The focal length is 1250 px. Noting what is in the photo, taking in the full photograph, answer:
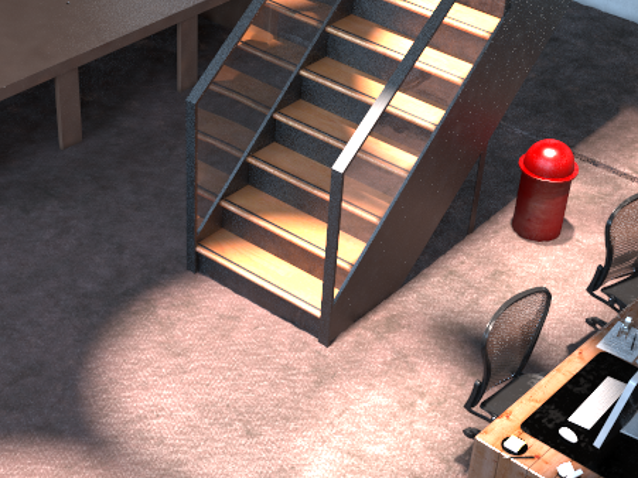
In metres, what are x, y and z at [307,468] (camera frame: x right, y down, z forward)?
(-0.06, 1.28, 6.93)

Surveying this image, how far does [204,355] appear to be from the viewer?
7676mm

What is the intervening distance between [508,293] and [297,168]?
1632 millimetres

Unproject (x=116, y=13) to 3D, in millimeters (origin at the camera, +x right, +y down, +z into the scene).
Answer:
(-1580, -1757, 9854)

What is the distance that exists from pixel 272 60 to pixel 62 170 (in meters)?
2.07

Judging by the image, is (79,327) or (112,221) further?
(112,221)

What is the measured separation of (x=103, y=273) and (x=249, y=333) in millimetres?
1135

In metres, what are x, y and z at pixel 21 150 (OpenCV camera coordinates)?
(-2.25, -0.67, 9.50)

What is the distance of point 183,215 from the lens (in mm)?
8915

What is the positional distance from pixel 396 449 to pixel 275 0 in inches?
114

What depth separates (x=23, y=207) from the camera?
29.2ft

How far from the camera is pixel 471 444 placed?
282 inches

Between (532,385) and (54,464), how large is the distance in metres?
2.67

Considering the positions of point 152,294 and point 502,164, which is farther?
point 502,164

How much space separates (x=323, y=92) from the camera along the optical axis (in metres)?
8.41

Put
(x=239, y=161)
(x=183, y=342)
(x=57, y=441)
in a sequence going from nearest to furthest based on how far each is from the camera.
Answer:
1. (x=57, y=441)
2. (x=183, y=342)
3. (x=239, y=161)

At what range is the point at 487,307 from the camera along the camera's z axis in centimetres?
825

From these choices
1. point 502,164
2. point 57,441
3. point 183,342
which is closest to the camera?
point 57,441

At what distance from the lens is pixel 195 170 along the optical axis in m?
7.90

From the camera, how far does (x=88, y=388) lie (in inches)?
290

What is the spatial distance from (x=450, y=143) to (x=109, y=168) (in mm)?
2724

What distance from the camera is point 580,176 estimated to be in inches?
381

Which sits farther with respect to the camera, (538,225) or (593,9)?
(593,9)
